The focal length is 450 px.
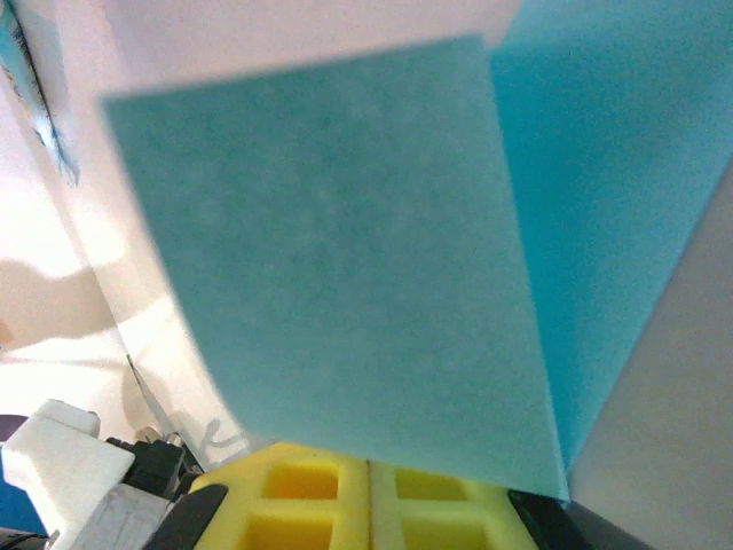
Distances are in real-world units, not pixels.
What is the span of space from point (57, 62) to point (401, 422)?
0.931 ft

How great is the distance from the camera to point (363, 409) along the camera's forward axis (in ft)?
0.204

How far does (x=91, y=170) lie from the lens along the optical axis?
0.957ft

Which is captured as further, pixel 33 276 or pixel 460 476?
pixel 33 276

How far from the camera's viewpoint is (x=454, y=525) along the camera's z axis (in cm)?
5.9

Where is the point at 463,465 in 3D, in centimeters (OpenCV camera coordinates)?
(1.4, 2.6, 6.1)

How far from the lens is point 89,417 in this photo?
0.397 ft

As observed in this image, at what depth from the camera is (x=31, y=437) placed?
0.111 meters

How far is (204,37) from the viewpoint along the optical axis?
98mm

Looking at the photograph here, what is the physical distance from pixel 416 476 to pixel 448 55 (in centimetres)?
5.8

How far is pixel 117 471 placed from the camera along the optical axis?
0.108 m

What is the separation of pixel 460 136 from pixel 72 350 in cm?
70.0

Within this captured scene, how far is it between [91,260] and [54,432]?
1.800 feet

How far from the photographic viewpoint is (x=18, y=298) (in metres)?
0.556

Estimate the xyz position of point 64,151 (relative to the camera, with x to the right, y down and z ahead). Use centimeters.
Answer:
(-24.1, -9.9, 35.8)

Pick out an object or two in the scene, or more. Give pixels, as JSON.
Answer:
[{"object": "paper", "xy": [344, 275]}]

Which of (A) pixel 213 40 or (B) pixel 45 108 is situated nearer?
(A) pixel 213 40

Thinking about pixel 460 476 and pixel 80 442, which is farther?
pixel 80 442
